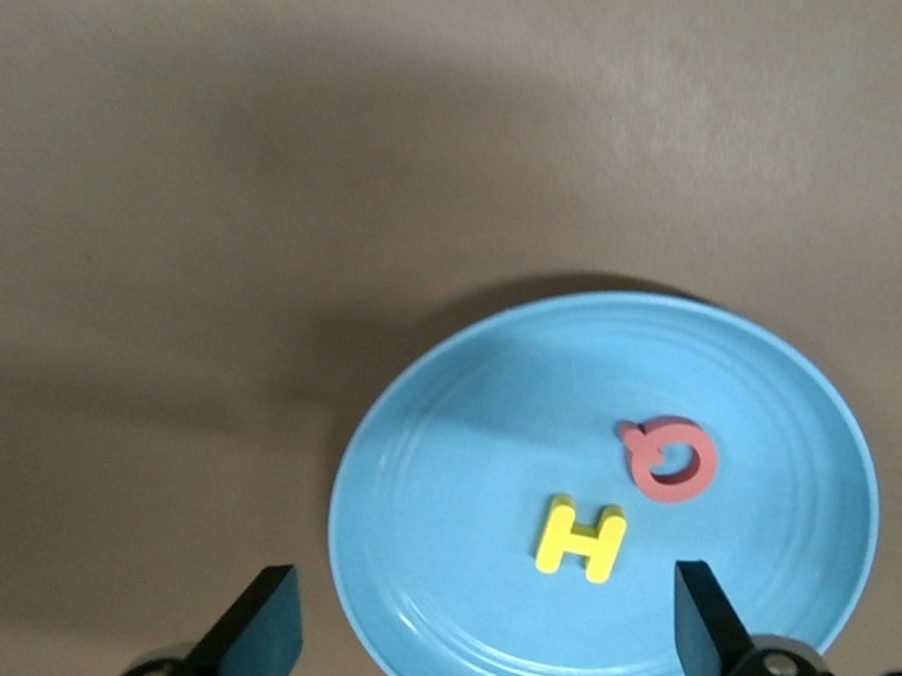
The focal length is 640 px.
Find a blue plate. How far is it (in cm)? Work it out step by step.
Pixel: (502, 418)
Endpoints: (331, 512), (878, 512)
Span in pixels = 878 - 331 = 547 px
Actual span ≈ 19.2 cm
Distance from the camera = focal length × actual span / span in pixels = 640 × 19.2 / 547 = 22.5 cm
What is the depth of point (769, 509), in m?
0.247
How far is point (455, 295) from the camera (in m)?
0.222
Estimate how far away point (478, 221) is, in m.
0.214
